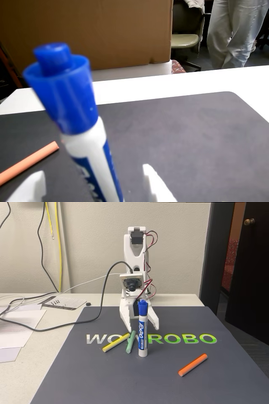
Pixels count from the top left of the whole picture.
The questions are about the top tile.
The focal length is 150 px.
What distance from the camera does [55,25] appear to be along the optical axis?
323 millimetres

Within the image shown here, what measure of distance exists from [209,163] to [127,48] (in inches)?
12.22

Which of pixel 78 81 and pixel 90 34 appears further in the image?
pixel 90 34

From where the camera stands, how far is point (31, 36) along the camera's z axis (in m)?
0.330

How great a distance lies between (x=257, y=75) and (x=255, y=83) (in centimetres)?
3.4

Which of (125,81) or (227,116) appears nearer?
(227,116)

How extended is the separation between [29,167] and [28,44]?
0.315m

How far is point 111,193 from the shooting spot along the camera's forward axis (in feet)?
0.262

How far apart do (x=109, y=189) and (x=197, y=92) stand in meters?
0.202

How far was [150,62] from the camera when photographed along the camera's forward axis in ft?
1.281

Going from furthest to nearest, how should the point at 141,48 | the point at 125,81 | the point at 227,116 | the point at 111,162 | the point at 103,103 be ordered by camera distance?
the point at 141,48 > the point at 125,81 > the point at 103,103 > the point at 227,116 > the point at 111,162

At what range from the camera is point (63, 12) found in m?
0.309

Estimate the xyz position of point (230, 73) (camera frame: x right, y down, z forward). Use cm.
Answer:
(18.1, -5.6, 27.3)

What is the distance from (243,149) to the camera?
5.70 inches

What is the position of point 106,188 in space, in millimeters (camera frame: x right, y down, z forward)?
(-14, 44, 75)

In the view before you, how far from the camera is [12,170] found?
136mm

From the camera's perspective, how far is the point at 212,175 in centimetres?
12.8
